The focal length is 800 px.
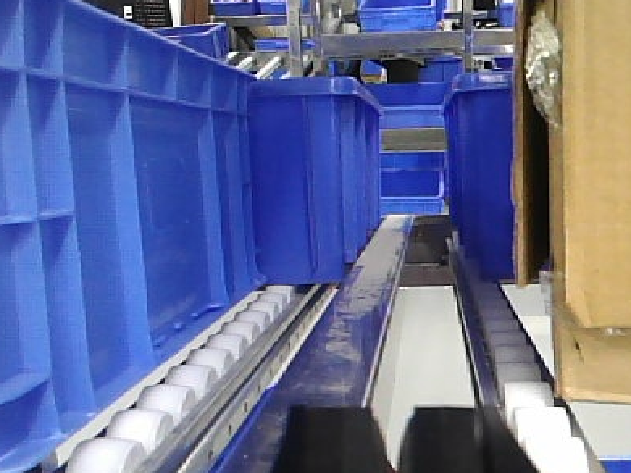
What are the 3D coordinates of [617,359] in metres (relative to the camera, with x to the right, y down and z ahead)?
(0.131, 0.053, 0.337)

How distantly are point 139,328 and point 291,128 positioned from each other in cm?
31.6

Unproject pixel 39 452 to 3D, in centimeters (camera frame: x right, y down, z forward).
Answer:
(-9.3, 7.3, 28.1)

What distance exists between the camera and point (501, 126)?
0.65m

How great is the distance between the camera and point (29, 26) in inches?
11.50

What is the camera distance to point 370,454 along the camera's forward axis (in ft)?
0.30

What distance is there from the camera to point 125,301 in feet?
1.22

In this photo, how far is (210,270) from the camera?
0.52 metres

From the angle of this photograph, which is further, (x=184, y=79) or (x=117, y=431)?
(x=184, y=79)

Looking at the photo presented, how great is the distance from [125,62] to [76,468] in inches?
7.00

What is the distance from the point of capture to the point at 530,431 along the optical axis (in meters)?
0.32

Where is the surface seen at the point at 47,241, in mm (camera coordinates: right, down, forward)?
(-97, 2, 303)

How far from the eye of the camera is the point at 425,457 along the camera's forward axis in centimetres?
9.3

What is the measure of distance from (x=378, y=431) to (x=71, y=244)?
0.778 feet

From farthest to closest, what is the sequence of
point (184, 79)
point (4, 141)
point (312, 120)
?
1. point (312, 120)
2. point (184, 79)
3. point (4, 141)

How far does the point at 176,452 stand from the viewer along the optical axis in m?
0.35

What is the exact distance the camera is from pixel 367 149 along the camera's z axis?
86.8 centimetres

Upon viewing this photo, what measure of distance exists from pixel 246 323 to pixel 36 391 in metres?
0.26

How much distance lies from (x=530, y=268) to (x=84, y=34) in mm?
231

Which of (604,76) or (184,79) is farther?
(184,79)

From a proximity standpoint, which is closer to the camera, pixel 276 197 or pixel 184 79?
pixel 184 79

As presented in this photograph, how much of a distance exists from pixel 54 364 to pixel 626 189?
0.770ft

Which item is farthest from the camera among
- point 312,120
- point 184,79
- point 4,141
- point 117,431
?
point 312,120
